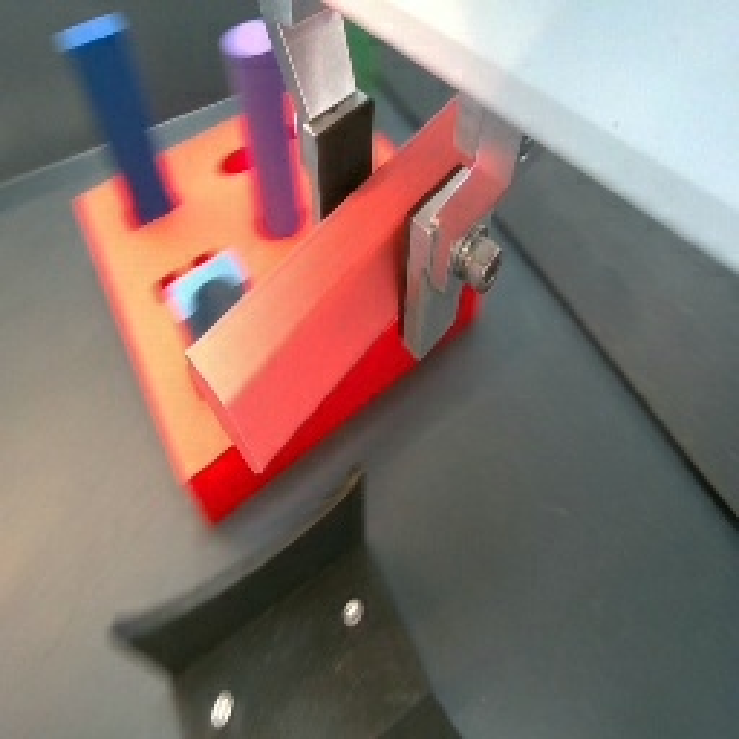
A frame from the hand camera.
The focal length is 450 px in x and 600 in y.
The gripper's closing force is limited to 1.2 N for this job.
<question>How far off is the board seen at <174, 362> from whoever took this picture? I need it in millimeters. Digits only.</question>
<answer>279</answer>
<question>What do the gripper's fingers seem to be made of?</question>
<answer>They seem to be mostly made of silvery metal.</answer>
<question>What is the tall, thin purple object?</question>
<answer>It is a round peg standing upright.</answer>
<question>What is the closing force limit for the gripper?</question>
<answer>1.2 N</answer>
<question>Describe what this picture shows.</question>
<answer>A metal gripper holds a red block above a red-orange board with upright pegs, with a black bracket nearby on a dark grey surface.</answer>
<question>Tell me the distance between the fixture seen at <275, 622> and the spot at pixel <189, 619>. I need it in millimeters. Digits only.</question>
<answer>56</answer>
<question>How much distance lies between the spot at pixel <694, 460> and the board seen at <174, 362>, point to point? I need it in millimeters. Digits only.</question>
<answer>335</answer>
